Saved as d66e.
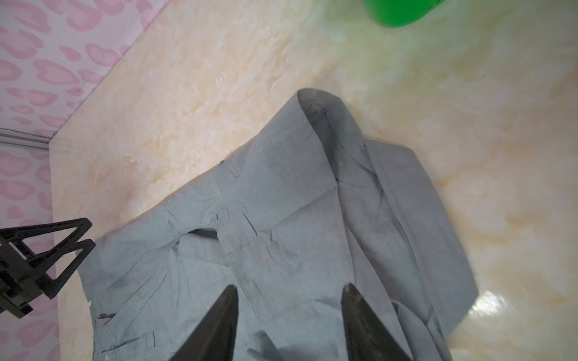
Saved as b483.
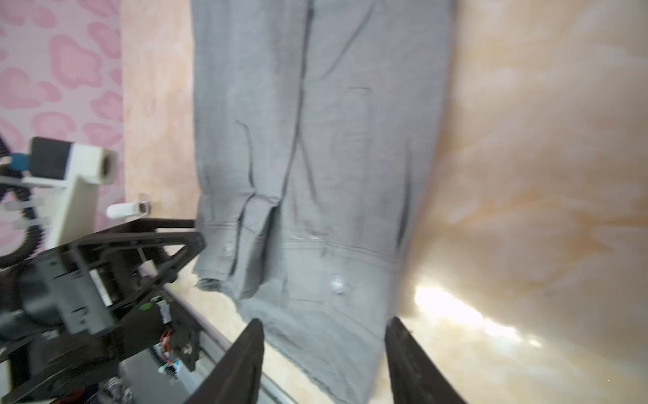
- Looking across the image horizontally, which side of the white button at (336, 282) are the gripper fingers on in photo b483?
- Left.
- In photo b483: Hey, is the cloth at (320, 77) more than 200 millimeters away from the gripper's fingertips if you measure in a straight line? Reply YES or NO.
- NO.
